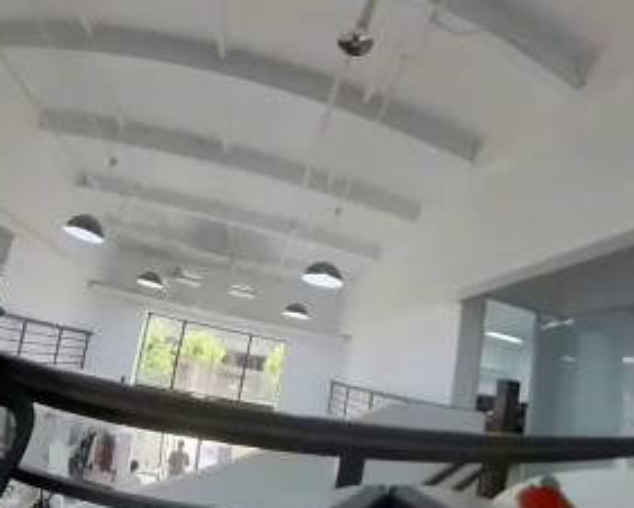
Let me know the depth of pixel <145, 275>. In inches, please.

The camera is 234.0 inches from pixel <145, 275>.

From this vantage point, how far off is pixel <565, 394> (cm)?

Around 335.8 centimeters.

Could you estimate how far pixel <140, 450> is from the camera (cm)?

544.3 centimeters from the camera.

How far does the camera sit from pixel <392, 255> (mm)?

Maybe 5560 millimeters.

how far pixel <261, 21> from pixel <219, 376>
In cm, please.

About 503.0 centimeters.

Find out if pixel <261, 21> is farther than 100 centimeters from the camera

yes

